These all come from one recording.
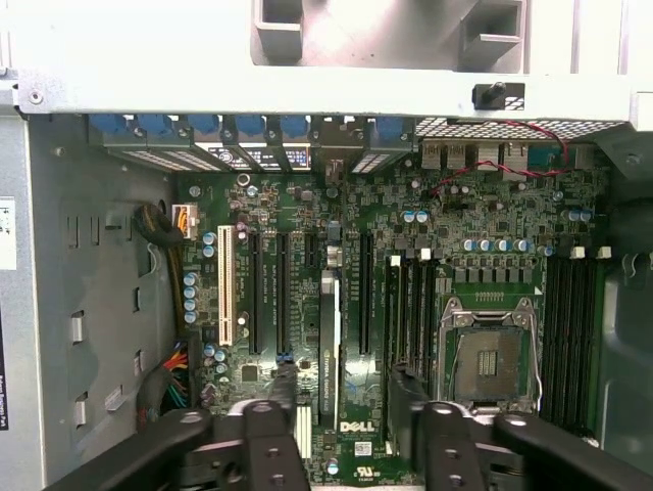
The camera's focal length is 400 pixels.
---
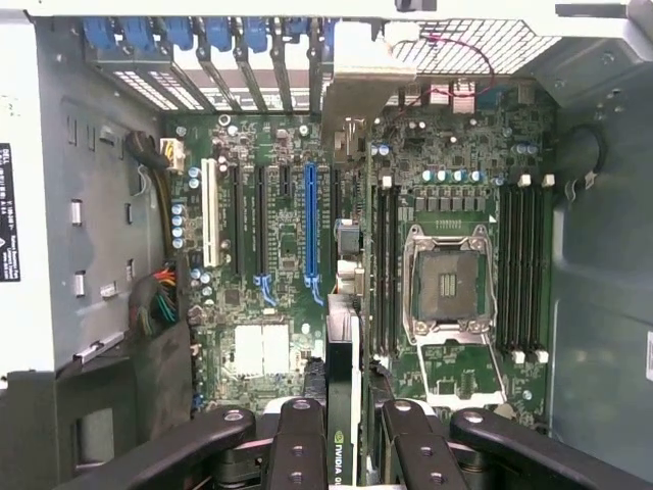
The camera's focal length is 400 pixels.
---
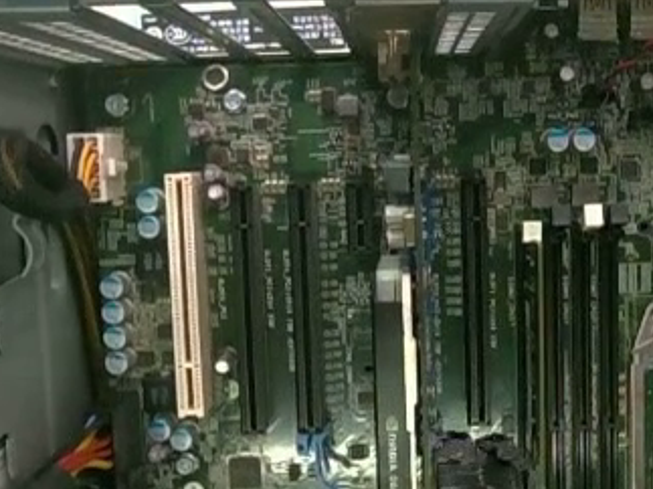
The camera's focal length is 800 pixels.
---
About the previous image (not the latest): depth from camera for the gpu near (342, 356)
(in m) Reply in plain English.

Around 0.128 metres.

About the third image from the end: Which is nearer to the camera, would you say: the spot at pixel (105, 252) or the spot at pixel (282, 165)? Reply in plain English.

Going with the spot at pixel (105, 252).

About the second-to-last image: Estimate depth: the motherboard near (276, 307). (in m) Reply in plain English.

0.340 metres.

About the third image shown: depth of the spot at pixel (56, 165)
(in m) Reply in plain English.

The depth is 0.263 metres.

